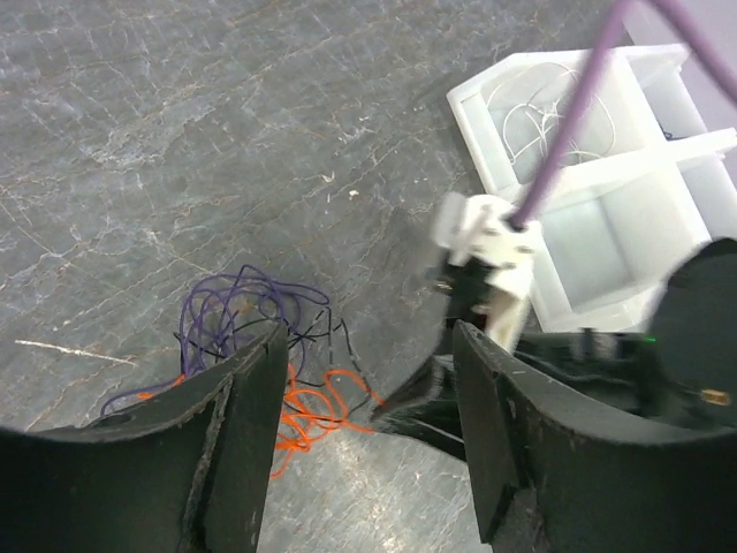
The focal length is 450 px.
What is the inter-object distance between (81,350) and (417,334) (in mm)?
240

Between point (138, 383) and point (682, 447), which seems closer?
point (682, 447)

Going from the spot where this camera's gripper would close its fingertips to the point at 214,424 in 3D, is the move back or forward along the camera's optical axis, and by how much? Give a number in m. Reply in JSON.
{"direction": "back", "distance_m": 0.069}

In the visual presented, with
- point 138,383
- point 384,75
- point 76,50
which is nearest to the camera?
point 138,383

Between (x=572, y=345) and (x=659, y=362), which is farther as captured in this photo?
(x=572, y=345)

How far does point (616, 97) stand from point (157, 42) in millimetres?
428

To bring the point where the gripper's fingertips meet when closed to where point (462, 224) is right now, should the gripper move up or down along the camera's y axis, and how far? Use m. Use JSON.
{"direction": "up", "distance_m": 0.041}

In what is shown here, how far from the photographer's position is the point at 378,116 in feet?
1.365

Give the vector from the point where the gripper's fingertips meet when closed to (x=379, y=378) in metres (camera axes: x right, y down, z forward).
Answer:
(0.005, 0.059, 0.204)

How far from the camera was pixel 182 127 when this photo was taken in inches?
13.56

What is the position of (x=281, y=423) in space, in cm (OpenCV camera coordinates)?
(-6.6, 10.3, 31.8)

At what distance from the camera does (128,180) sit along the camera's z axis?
0.320 metres

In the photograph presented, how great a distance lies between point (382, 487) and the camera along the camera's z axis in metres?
0.333

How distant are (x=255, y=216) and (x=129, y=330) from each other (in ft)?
0.392

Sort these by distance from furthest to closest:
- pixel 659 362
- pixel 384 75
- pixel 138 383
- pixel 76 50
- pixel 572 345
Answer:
pixel 384 75 > pixel 76 50 > pixel 138 383 > pixel 572 345 > pixel 659 362

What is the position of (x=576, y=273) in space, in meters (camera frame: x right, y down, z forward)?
(0.205, -0.004, 0.459)

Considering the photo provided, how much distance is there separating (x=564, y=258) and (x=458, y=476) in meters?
0.240

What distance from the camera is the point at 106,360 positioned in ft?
0.943

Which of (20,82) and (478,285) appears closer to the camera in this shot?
(478,285)

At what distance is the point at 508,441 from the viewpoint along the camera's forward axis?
0.088 m

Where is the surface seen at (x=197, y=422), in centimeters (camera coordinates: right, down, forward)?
(-3.0, 2.4, 7.4)

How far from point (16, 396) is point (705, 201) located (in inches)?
27.86

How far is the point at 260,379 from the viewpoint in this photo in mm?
113

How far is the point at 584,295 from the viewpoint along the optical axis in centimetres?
45.5

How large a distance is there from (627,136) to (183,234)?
42.8 cm

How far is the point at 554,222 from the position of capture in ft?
1.525

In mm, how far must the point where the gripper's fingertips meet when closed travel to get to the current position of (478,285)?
61
